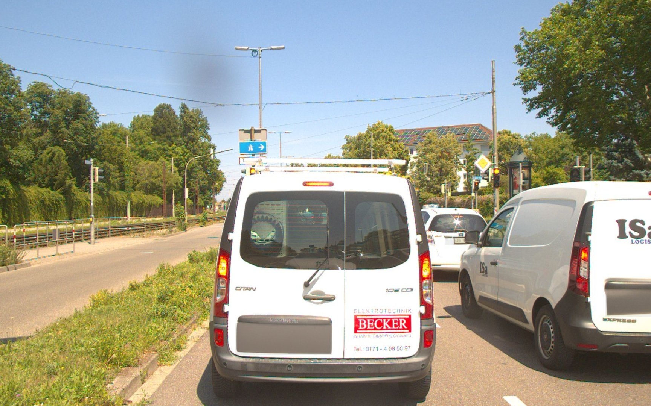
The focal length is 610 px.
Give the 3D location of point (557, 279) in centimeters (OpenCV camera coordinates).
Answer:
(223, 70, 585)

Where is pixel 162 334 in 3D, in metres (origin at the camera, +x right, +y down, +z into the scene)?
(-1.71, 1.32, 6.37)

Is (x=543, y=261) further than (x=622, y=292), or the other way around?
(x=543, y=261)

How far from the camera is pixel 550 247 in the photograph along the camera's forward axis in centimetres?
609

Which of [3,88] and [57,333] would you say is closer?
[57,333]

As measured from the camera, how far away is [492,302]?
7.42m

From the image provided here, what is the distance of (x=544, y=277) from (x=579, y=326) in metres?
0.81

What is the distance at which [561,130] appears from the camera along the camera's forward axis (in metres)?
45.6

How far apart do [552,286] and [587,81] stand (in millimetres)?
35275

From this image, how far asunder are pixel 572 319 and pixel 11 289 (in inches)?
412

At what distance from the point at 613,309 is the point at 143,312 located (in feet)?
17.8

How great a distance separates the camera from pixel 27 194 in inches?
1893

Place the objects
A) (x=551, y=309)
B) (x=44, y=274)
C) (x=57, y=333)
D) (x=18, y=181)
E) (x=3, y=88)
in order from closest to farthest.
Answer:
(x=551, y=309) → (x=57, y=333) → (x=44, y=274) → (x=3, y=88) → (x=18, y=181)

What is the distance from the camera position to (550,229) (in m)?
6.21

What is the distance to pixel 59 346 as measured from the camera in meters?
5.67

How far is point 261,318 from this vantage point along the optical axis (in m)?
4.37

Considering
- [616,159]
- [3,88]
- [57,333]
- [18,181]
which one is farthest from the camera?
[616,159]

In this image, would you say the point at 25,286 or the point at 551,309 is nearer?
the point at 551,309

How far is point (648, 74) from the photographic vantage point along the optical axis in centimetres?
3493

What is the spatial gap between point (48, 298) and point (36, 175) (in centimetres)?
4904

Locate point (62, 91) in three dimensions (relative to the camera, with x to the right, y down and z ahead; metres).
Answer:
(-29.13, -11.77, 67.19)

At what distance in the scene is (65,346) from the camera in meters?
5.76

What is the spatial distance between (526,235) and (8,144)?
154 ft
